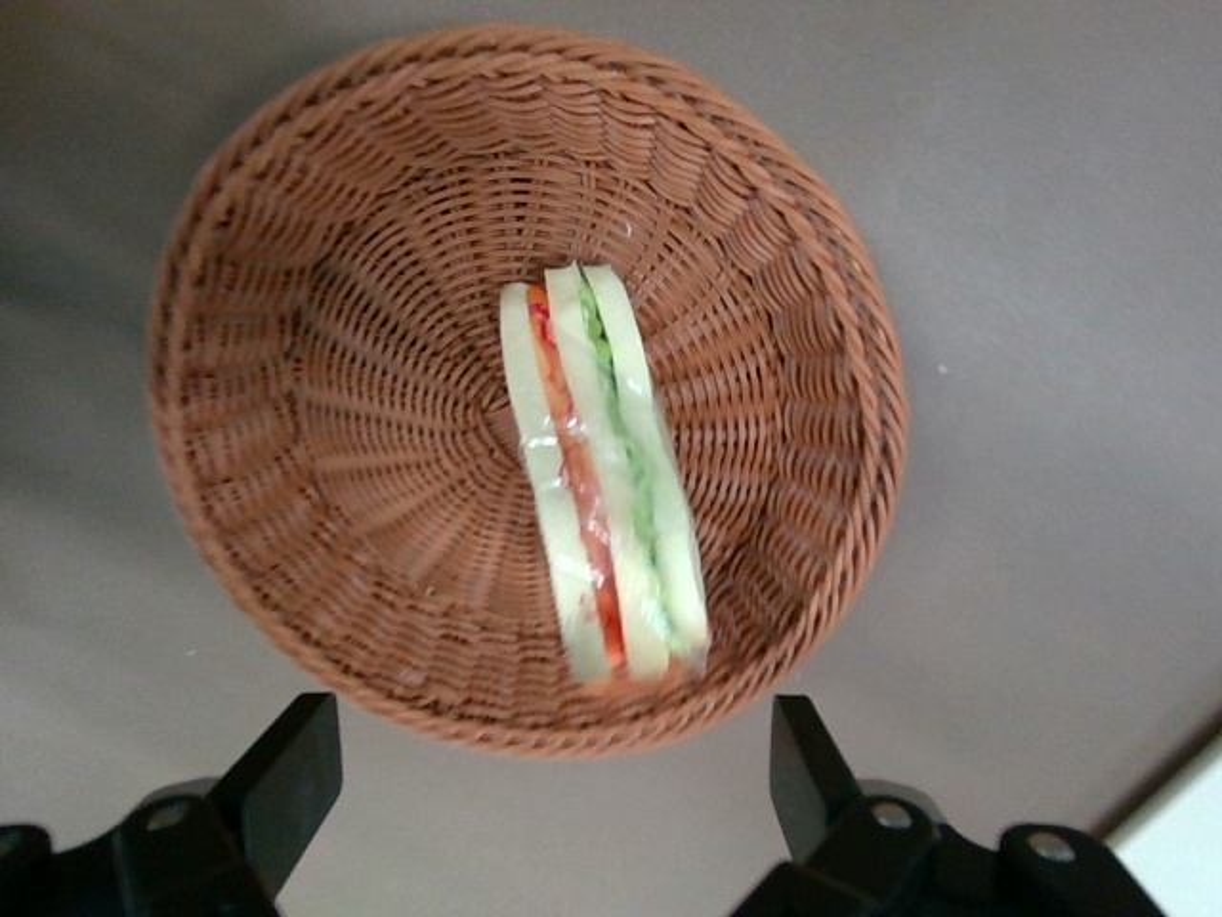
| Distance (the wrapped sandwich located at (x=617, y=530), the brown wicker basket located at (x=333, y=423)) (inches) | 6.4 |
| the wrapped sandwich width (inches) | 1.9 |
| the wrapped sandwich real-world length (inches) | 5.9 |
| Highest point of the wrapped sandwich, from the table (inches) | 4.9 |
